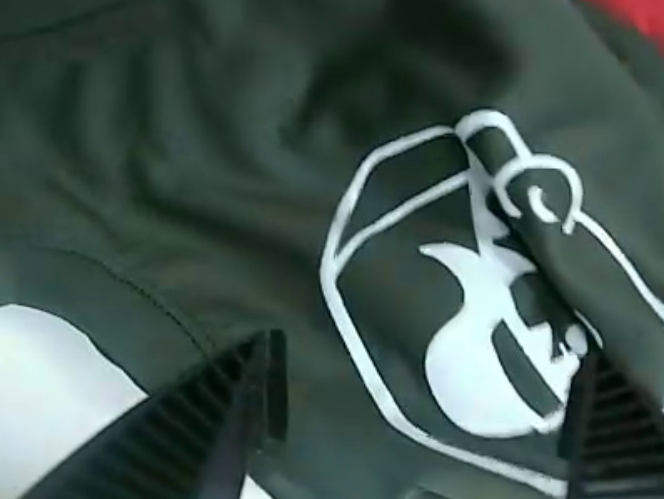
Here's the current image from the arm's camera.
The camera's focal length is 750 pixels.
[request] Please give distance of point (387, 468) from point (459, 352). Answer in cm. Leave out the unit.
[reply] 4.2
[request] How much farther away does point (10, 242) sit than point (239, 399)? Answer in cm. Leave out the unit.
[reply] 11.1
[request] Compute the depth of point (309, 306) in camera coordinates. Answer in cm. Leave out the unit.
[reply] 22.6
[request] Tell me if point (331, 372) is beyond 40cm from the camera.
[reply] no
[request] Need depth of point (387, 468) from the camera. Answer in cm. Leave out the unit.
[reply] 22.6
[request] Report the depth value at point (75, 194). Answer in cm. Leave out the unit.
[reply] 23.0
